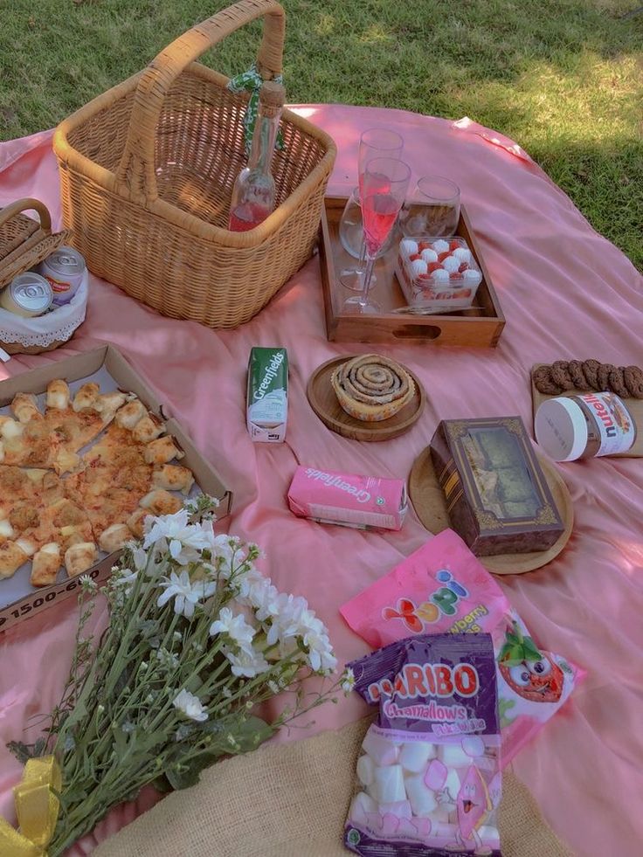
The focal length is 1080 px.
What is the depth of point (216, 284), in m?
1.342
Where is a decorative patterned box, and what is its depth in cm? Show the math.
Location: (494, 485)
Edge pixels: (455, 420), (532, 549)
Span in the image = sqrt((532 - 455)**2 + (549 - 420)**2) = 150 px
True span ~ 17.2 cm
Distance = focal length * true span / span in the image = 1080 * 17.2 / 150 = 123.8 cm
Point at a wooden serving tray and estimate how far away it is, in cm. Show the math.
Location: (394, 296)
Edge pixels: (321, 266), (501, 333)
Span in the image = sqrt((501 - 321)**2 + (333 - 266)**2) = 192 px
True span ~ 25.9 cm
Distance = focal length * true span / span in the image = 1080 * 25.9 / 192 = 145.7 cm
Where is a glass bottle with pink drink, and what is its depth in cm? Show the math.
Location: (259, 164)
Edge pixels: (244, 231), (275, 84)
Span in the image = sqrt((275 - 244)**2 + (231 - 84)**2) = 150 px
True span ~ 19.3 cm
Distance = focal length * true span / span in the image = 1080 * 19.3 / 150 = 139.0 cm
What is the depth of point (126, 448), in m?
1.267
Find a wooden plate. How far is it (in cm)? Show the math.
Location: (440, 518)
Edge pixels: (409, 490), (568, 535)
Span in the image = sqrt((568 - 409)**2 + (535 - 490)**2) = 165 px
True span ~ 19.8 cm
Distance = focal length * true span / span in the image = 1080 * 19.8 / 165 = 129.6 cm
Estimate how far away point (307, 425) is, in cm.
134.3
